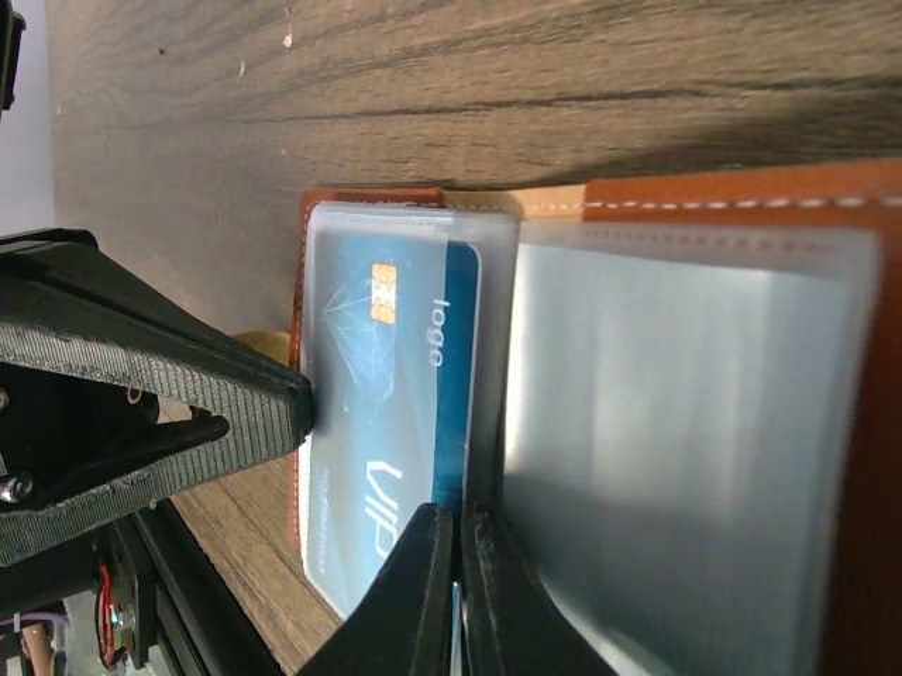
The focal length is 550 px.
### What is the fingertip distance to the blue credit card? Give it in cm. Just the number.
4.1

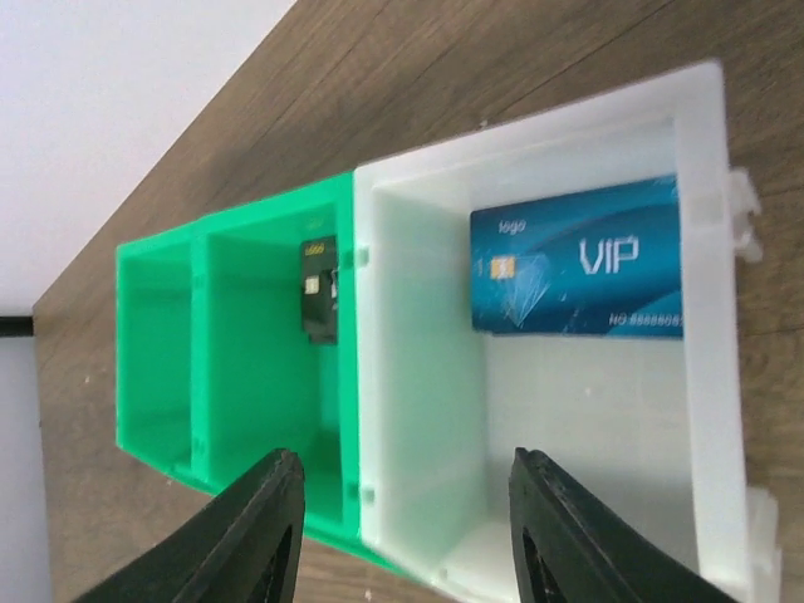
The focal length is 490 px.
### What is the fingertip distance to the blue credit card? Give it in cm. Just the number.
12.3

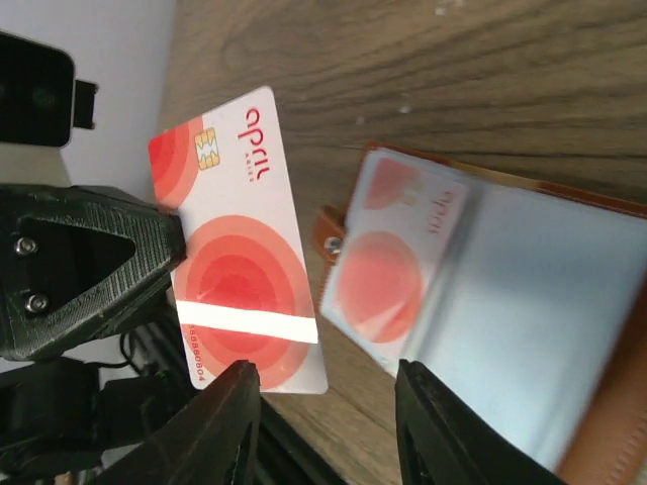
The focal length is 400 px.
### What is the fingertip distance to the card holder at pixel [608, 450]? Give it in cm. Just the number.
9.0

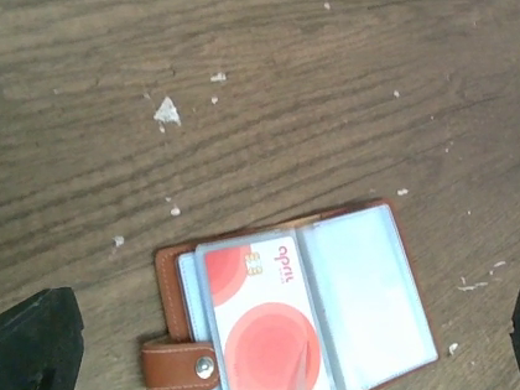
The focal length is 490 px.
### What is the fingertip distance to the card at pixel [280, 384]? Give it in cm. Just the number.
17.4

